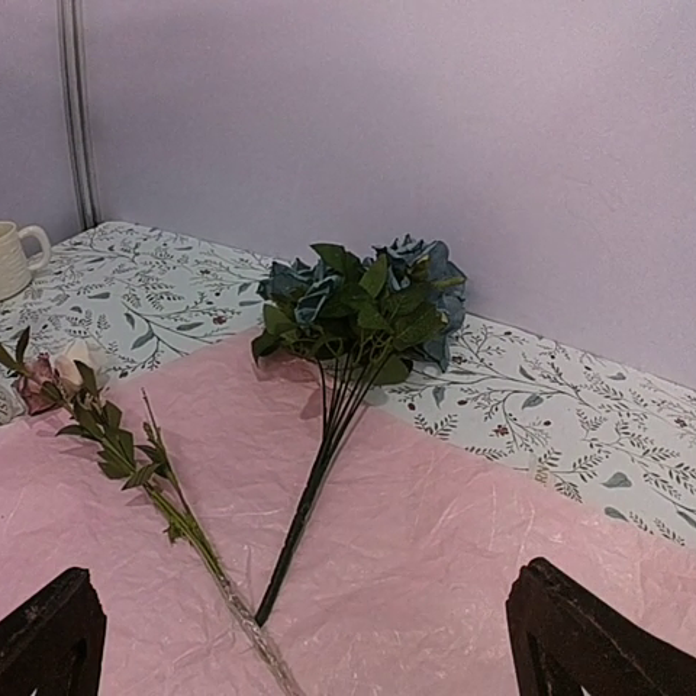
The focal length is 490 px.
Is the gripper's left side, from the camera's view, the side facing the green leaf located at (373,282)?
no
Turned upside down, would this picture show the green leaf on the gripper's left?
yes
